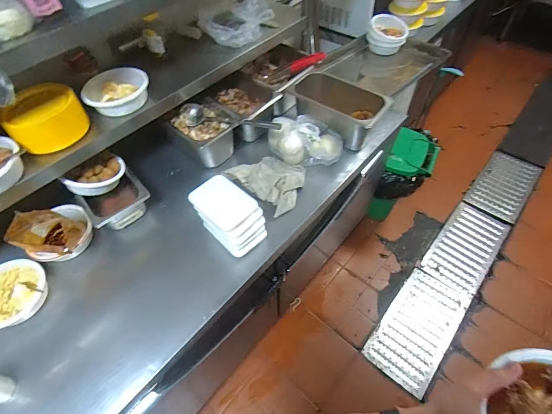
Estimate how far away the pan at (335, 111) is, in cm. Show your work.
Endpoints: (301, 79), (372, 127)
Real size: about 29.2 cm
Apparent size = sqrt((372 - 301)^2 + (127 - 79)^2) = 86 px
Focal length: about 310 px
Depth = focal length * real size / apparent size = 310 * 29.2 / 86 = 105.3 cm
